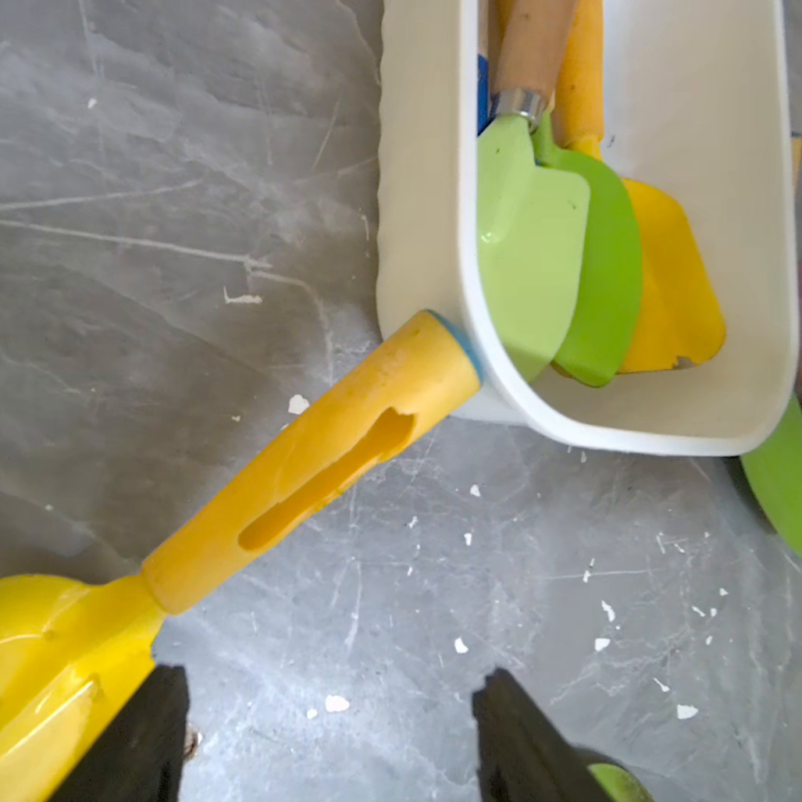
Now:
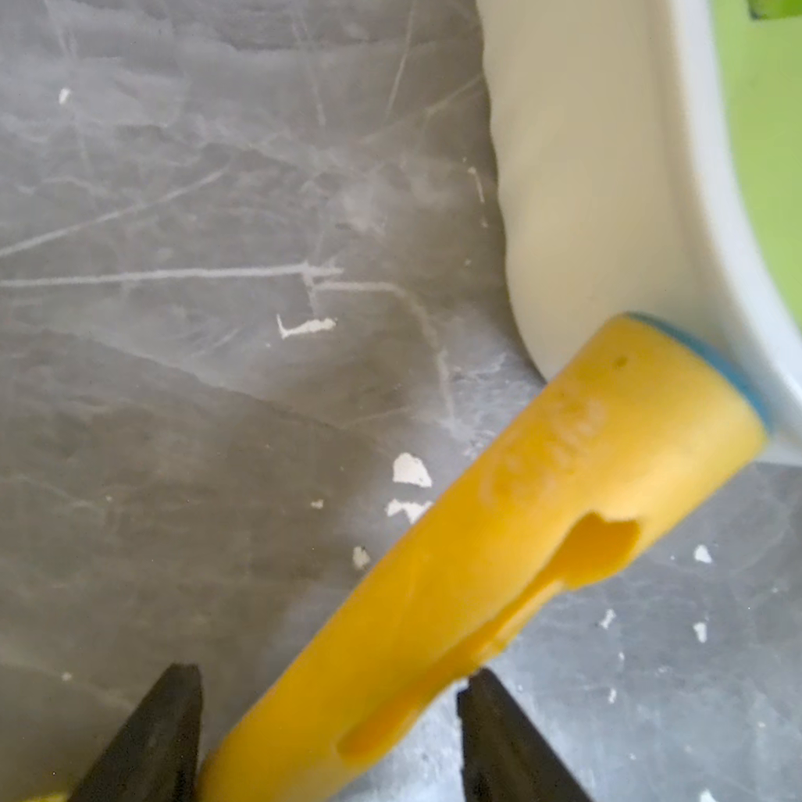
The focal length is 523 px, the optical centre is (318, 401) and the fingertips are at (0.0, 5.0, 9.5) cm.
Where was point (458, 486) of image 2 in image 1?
[326, 394]
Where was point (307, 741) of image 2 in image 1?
[226, 532]
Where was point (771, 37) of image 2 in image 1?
[543, 179]
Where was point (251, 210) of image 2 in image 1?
[214, 212]
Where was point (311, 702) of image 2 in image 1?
[231, 510]
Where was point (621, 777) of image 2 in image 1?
[409, 623]
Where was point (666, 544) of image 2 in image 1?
[453, 478]
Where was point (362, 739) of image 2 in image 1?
[253, 537]
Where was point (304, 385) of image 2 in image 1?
[236, 337]
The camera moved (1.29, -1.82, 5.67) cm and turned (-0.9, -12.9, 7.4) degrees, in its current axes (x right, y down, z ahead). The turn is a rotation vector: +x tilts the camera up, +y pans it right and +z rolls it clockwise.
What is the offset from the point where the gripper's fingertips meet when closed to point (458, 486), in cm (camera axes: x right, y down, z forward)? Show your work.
Match in image 1: (326, 394)
Lens distortion: small
Corrected for the turn = (326, 394) rotated by (0.9, 12.9, -7.4) degrees = (444, 377)
Parallax in y = 377 − 486 = -109 px
Pixels from centre = 377 − 401 = -24 px
Depth = (focal length × move down − pixels from centre × move ahead) ÷ parallax = (523 × (-1.82) − (-24) × 5.67) ÷ (-109) = (-951.86 − (-136.08)) ÷ (-109) = -815.78 ÷ (-109) = 7.5 cm
Right of the camera = (x − centre x) × depth ÷ focal length = (458 − 318) × 7.5 ÷ 523 = 2.0 cm
Down from the camera = (y − centre y) × depth ÷ focal length = (486 − 401) × 7.5 ÷ 523 = 1.2 cm
From the fingertips = (right, down, depth) − fingertips = (2.0, 1.2, 7.5) − (0.0, 5.0, 9.5) = (2.0, -3.8, -2.0) cm
Between the fingers? no
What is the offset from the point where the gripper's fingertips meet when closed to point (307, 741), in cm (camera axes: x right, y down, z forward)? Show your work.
Match in image 1: (226, 532)
Lens distortion: small
Corrected for the turn = (226, 532) rotated by (0.9, 12.9, -7.4) degrees = (361, 525)
Parallax in y = 525 − 741 = -216 px
Pixels from centre = 525 − 401 = 124 px
Depth = (focal length × move down − pixels from centre × move ahead) ÷ parallax = (523 × (-1.82) − 124 × 5.67) ÷ (-216) = (-951.86 − 703.08) ÷ (-216) = -1654.94 ÷ (-216) = 7.7 cm
Right of the camera ≈ -0.2 cm
Down from the camera ≈ 4.7 cm
From the fingertips = (right, down, depth) − fingertips = (-0.2, 4.7, 7.7) − (0.0, 5.0, 9.5) = (-0.2, -0.3, -1.8) cm
Between the fingers? maybe
